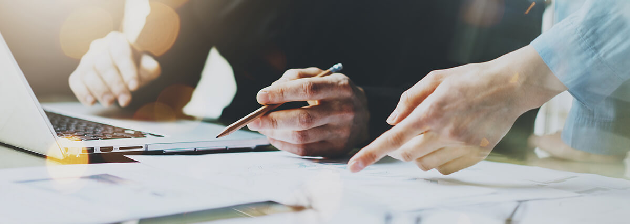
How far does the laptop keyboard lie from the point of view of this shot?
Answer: I'd say 53.8 cm.
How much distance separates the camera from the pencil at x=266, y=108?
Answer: Looks like 47.5 cm.
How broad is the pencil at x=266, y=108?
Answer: It measures about 0.7 cm.
